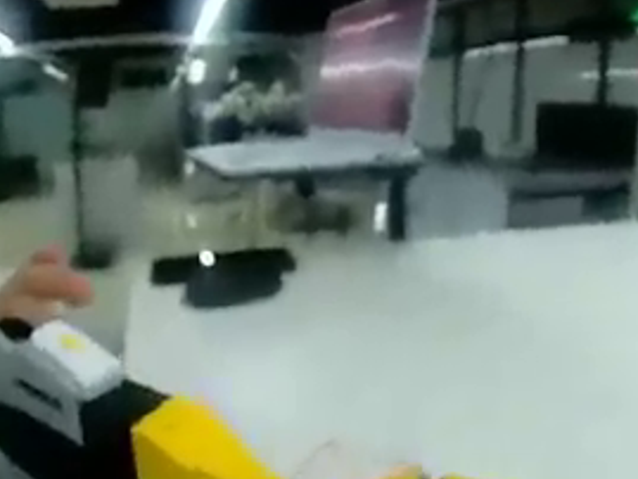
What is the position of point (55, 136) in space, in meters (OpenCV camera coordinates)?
(-2.121, -0.796, 3.533)

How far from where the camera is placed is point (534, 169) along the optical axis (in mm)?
2219

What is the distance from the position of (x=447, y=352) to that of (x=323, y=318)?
11.5 cm

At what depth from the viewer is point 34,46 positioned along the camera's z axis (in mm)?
3660

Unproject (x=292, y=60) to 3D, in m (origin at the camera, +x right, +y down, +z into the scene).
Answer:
(-0.268, -1.550, 4.188)

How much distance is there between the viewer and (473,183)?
228.6 cm

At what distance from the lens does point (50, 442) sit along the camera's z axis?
0.407ft

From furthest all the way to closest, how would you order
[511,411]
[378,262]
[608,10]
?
[608,10]
[378,262]
[511,411]

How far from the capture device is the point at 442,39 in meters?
4.74

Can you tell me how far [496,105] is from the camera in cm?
427.0

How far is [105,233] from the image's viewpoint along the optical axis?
357.7 cm

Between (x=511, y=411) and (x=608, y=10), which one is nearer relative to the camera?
(x=511, y=411)

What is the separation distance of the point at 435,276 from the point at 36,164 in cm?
386.4

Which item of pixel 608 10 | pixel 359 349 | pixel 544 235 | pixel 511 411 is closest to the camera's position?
pixel 511 411

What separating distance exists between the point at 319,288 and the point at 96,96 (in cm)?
398.2

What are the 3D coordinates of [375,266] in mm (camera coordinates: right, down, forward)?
(66, 32, 581)

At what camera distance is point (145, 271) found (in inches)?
22.33

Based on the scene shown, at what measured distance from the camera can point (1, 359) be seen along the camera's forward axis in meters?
0.12

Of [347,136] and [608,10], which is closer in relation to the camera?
[347,136]

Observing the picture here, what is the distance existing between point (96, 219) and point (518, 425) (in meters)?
3.77

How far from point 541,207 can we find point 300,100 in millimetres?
2560

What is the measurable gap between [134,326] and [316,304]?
169 mm

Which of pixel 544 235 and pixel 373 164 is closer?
pixel 373 164
